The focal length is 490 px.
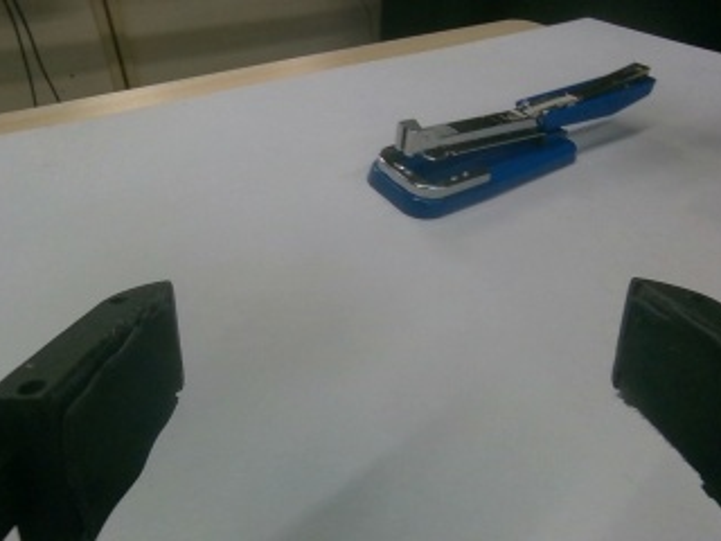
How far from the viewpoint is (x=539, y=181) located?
298 mm

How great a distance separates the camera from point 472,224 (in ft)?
0.858

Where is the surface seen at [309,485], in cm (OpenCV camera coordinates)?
(-1.6, 6.7, 15.2)

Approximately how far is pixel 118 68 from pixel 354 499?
4.815ft

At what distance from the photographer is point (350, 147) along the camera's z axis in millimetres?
320

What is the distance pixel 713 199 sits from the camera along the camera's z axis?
0.961ft

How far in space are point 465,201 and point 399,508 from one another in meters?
0.169

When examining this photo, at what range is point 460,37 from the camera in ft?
1.934

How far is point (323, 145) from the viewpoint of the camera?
322 mm

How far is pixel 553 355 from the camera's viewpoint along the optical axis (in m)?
0.196

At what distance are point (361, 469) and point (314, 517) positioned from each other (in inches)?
0.82

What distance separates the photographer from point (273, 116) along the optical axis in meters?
0.352

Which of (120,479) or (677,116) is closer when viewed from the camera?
(120,479)

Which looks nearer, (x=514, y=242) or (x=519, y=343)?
(x=519, y=343)

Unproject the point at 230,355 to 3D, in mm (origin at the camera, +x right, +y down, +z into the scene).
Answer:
(-50, 33, 189)

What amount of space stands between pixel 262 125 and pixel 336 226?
13.0cm

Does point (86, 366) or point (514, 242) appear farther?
point (514, 242)

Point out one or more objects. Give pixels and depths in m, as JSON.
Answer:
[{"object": "blue stapler", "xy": [499, 140], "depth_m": 0.284}]
